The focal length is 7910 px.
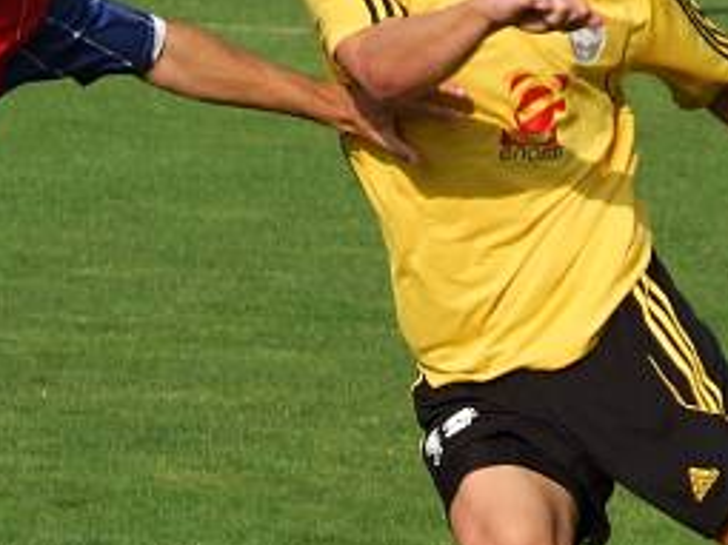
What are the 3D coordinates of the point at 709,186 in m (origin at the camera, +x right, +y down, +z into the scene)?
(1.40, -0.35, 32.08)

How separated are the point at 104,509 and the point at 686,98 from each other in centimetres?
550

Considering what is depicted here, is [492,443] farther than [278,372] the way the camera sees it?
No

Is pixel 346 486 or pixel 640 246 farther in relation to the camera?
pixel 346 486

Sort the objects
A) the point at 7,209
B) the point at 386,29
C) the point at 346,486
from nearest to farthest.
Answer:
the point at 386,29, the point at 346,486, the point at 7,209

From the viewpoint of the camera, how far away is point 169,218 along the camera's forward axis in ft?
97.8

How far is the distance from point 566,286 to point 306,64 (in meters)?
24.1

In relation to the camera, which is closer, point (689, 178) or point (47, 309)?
point (47, 309)

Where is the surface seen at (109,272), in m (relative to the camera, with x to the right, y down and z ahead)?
(-0.88, 0.00, 27.49)

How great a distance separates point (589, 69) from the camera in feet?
47.3

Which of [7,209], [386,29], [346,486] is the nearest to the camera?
[386,29]

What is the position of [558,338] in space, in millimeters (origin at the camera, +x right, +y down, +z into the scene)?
(350, 118, 14263)

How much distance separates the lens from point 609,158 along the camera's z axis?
14.5 metres

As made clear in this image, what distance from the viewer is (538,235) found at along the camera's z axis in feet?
47.1

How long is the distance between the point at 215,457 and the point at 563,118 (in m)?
7.29

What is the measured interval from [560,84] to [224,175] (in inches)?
698

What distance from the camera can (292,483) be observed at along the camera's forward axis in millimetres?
21032

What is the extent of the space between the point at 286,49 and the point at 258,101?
954 inches

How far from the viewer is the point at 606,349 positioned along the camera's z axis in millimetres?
14256

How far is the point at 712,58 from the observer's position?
14.8 metres

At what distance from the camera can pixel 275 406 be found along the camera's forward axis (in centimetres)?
2306

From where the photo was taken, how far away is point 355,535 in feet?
65.1

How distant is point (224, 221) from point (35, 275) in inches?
103
